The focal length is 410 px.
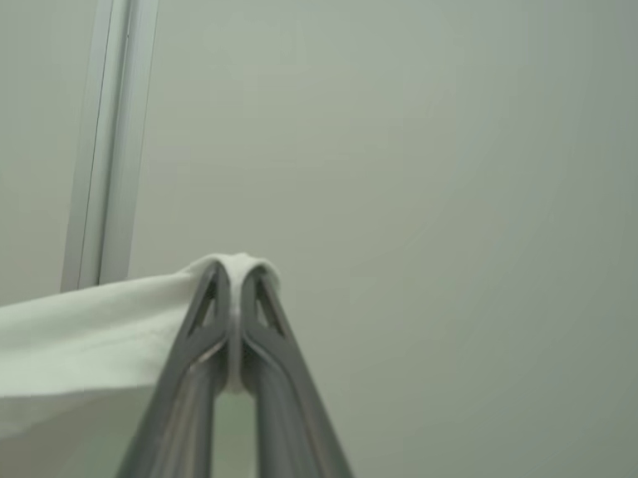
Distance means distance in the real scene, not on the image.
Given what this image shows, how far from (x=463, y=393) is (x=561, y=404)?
10.8 centimetres

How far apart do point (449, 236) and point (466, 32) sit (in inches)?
9.75

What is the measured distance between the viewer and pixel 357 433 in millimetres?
448

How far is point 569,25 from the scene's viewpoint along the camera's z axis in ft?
1.796

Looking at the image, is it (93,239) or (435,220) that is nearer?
(93,239)

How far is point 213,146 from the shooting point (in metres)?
0.468

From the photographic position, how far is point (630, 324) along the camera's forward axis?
0.511 meters

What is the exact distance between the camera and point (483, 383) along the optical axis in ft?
1.570

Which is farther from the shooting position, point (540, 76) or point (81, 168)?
point (540, 76)

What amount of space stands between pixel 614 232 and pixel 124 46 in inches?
24.05

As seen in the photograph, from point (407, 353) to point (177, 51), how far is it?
1.450ft

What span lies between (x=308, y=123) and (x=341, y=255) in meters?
0.158

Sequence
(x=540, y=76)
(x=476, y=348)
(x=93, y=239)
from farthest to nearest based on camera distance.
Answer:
(x=540, y=76)
(x=476, y=348)
(x=93, y=239)

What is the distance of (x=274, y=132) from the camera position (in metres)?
0.481

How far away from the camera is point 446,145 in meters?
0.507

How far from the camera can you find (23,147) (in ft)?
1.396

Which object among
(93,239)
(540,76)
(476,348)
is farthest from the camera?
(540,76)

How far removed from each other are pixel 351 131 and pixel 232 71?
15.9 centimetres

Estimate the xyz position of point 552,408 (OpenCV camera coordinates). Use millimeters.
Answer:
(253, 187, 486)

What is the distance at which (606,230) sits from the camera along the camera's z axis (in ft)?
1.708

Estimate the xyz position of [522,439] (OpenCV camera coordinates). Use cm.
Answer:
(22.0, 21.9, 47.7)

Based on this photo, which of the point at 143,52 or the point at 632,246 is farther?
the point at 632,246

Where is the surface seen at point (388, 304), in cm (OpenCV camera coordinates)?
(7.5, 7.3, 47.4)
